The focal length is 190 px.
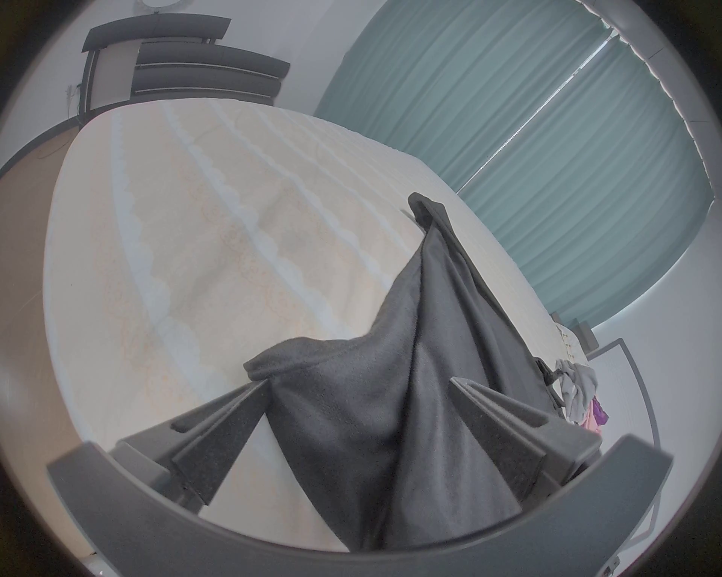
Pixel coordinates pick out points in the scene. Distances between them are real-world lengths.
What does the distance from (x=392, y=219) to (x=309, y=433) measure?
9.87 inches

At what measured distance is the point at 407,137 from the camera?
132.7 centimetres

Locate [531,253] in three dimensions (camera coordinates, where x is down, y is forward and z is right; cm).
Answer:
(-27.5, 119.4, 132.4)

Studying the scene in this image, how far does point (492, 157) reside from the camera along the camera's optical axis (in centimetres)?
107.0

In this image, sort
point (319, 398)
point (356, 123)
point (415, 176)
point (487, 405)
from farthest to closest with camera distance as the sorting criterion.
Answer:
point (356, 123) → point (415, 176) → point (319, 398) → point (487, 405)

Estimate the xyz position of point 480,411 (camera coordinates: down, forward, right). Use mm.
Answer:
(51, 64, 49)

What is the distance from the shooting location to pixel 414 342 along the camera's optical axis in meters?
0.148

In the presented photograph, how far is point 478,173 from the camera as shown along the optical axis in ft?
3.872

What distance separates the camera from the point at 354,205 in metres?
0.220

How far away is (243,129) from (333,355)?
0.307 m

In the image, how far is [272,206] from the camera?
14.7 cm

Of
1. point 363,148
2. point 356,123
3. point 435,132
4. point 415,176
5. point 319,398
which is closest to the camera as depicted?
point 319,398

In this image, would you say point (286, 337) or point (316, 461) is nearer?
point (316, 461)

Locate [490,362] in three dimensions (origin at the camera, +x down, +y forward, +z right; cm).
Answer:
(8.1, 18.0, 14.2)

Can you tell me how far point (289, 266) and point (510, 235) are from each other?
1.683 m

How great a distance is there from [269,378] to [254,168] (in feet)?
0.631

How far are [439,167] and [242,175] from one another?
1618 mm

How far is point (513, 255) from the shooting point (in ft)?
4.224

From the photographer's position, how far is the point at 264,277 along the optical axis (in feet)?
0.373

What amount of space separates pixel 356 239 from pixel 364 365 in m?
0.119

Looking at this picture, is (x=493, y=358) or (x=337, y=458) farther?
(x=493, y=358)

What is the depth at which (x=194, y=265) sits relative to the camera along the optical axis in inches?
3.56

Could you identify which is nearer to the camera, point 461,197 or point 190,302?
point 190,302
